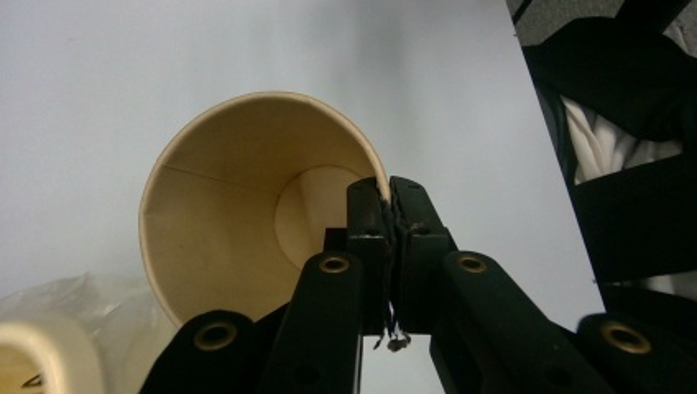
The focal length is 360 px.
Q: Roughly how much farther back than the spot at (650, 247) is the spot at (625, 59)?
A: 0.061 m
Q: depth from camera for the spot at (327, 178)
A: 0.174 m
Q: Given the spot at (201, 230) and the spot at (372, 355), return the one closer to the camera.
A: the spot at (201, 230)
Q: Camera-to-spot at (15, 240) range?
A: 0.310 m
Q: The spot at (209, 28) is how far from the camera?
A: 0.333 m
